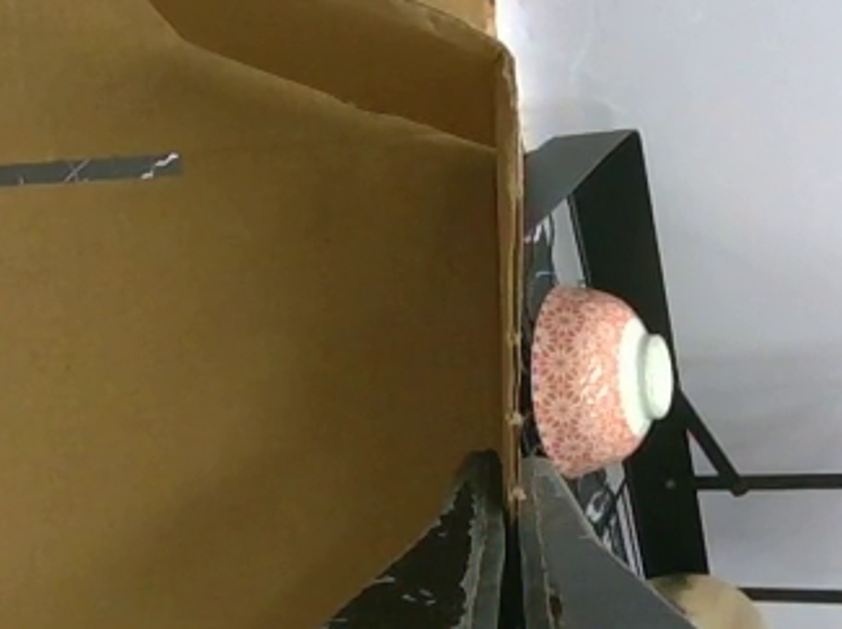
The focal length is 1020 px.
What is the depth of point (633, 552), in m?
0.741
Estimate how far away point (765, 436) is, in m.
0.719
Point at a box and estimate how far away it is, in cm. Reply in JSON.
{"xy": [16, 394], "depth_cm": 18.2}
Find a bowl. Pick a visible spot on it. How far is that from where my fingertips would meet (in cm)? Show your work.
Where the fingertips would meet: pixel (505, 472), depth ≈ 14.9 cm
Bowl: pixel (602, 374), depth ≈ 56.5 cm
Forward = object depth − fingertip depth = 56.5 − 14.9 = 41.6 cm
Right of the fingertips ≈ 4.9 cm
Down from the fingertips ≈ 0.0 cm
Distance = √(forward² + right² + down²) = √(41.6² + 4.9² + 0.0²) = 41.9 cm
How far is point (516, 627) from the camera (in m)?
0.099
